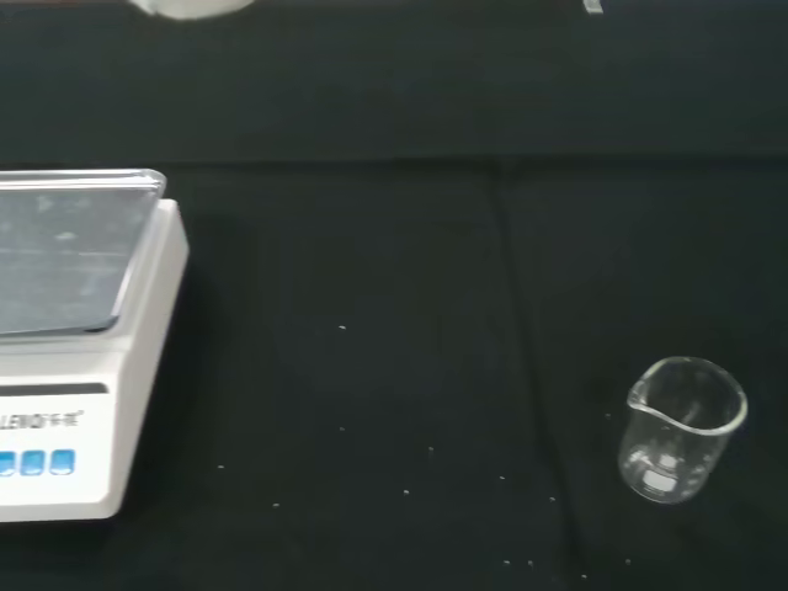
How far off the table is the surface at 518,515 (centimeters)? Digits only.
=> 0.0
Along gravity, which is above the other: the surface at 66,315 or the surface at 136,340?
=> surface at 66,315
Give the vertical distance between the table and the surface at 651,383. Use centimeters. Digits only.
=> 6.8
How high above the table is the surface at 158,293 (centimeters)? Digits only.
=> 4.1
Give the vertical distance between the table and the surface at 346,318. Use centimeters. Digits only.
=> 0.0
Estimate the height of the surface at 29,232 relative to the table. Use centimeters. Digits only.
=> 7.3
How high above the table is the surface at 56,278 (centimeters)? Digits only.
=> 7.4
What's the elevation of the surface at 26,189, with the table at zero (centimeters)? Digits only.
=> 7.4
